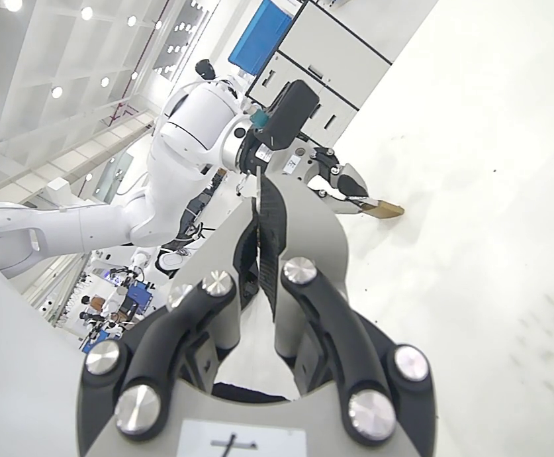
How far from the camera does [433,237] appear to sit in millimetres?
322

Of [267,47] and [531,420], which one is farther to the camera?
[267,47]

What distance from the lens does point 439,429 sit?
234 millimetres

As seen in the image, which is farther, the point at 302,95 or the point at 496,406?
the point at 302,95

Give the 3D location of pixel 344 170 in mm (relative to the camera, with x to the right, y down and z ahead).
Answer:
(81, -68, 373)

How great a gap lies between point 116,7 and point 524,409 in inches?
247.39

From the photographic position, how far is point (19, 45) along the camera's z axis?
3.270m

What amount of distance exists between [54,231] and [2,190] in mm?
5593

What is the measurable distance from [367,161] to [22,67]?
505.4 cm

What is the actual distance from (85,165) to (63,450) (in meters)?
6.214

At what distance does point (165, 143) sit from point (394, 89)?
1.334ft

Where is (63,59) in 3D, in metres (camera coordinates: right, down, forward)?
(-3.159, -2.505, 4.114)

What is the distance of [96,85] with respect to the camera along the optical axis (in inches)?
207.10

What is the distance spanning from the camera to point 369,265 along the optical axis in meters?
0.393

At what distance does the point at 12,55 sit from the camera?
10.774 feet

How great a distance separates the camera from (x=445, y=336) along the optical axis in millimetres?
263

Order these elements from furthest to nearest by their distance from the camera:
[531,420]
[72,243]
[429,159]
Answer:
[72,243] → [429,159] → [531,420]

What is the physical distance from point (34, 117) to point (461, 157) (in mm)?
5773

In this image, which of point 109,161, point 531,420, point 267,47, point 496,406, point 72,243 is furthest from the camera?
point 109,161

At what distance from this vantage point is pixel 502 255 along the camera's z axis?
0.251 meters

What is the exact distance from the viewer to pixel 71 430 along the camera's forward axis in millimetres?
362

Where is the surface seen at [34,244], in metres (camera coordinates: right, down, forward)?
(-0.425, 0.031, 0.514)

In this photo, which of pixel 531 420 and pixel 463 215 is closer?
pixel 531 420
